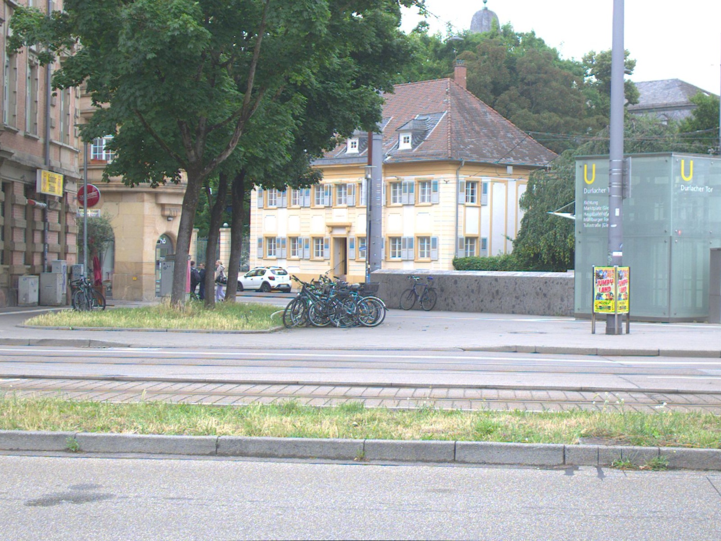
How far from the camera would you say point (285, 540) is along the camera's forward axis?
308 inches

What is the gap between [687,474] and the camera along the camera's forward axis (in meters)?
9.97

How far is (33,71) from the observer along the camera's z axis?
44928 mm

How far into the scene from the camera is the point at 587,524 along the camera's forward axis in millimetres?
8354

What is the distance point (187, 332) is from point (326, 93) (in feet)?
48.6

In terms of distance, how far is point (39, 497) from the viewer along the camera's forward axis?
8985mm

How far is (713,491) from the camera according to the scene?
9.40 m

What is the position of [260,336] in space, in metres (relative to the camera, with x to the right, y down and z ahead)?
(-1.79, 1.16, 27.53)

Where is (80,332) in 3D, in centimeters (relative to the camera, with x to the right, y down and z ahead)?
(-497, 108, 2734)

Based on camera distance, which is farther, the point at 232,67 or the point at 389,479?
the point at 232,67

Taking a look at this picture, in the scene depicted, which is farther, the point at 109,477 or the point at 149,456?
the point at 149,456

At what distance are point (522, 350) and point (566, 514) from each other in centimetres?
1671

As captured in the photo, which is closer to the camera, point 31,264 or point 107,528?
point 107,528

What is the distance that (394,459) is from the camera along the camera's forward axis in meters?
10.3

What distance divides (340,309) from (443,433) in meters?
21.8

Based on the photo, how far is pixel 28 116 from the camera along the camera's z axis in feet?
147

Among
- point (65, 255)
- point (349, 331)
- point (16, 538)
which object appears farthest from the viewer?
point (65, 255)

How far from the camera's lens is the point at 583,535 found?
317 inches

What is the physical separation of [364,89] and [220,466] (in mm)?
34750

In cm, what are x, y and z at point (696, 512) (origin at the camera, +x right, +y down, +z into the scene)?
(190, 136, 875)

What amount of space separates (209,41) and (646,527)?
2113cm

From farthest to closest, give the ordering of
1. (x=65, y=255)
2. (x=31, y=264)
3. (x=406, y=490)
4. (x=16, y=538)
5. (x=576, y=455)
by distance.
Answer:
(x=65, y=255) → (x=31, y=264) → (x=576, y=455) → (x=406, y=490) → (x=16, y=538)

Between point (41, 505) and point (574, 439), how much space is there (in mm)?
3761
